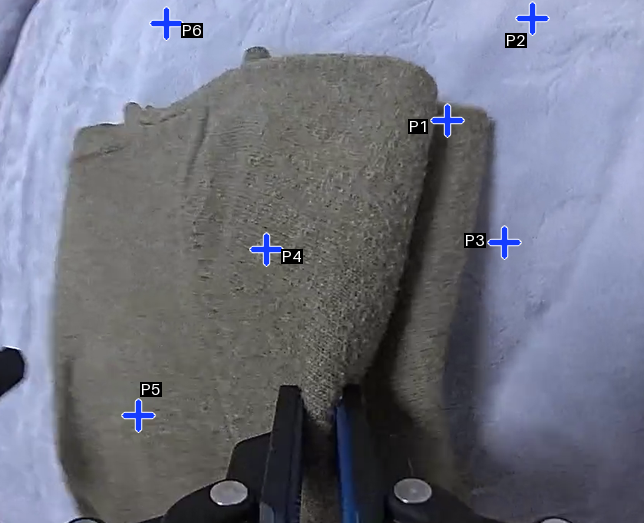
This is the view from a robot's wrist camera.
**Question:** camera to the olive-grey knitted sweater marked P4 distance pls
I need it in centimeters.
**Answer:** 14.6 centimeters

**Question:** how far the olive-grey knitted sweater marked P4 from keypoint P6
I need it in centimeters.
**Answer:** 21.5 centimeters

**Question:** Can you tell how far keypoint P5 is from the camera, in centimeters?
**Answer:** 18.6 centimeters

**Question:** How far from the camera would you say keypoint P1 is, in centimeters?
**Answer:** 14.1 centimeters

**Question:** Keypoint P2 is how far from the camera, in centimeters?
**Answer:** 14.1 centimeters

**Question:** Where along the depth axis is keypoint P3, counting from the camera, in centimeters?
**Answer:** 14.2 centimeters

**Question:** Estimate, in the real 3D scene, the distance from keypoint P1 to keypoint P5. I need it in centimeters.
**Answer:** 16.9 centimeters

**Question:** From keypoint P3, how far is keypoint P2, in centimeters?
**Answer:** 8.3 centimeters

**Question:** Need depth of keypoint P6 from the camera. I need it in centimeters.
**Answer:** 27.0 centimeters

